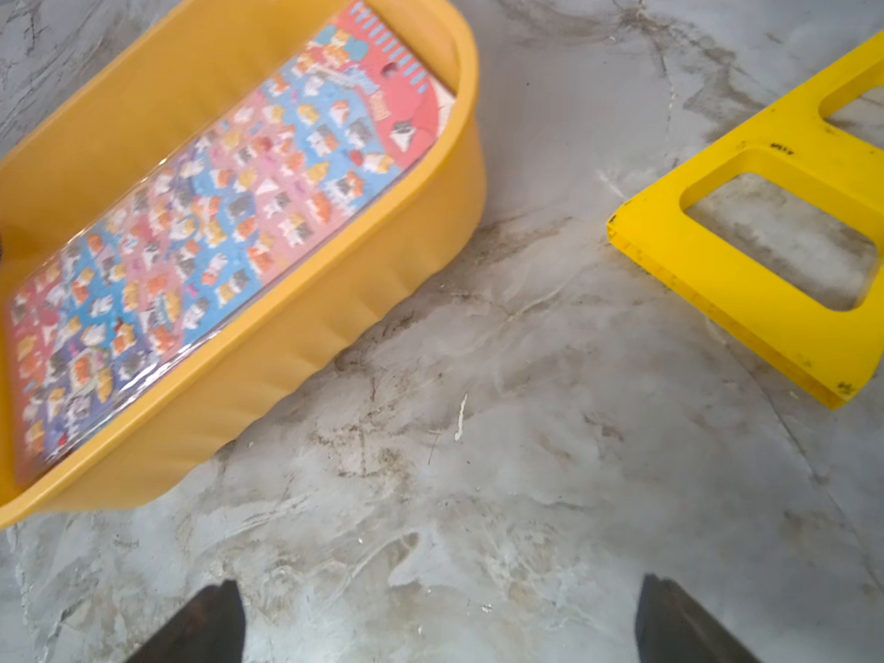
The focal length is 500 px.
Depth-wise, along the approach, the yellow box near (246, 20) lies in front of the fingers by 8 in.
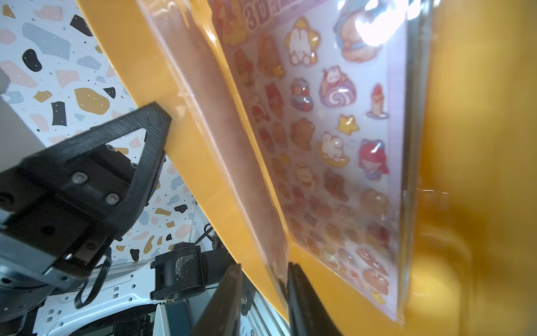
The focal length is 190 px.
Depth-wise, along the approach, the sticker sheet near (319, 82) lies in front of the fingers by 1 in.
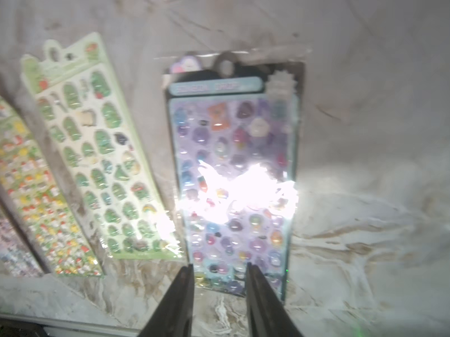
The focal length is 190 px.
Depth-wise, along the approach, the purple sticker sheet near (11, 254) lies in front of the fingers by 5 in.
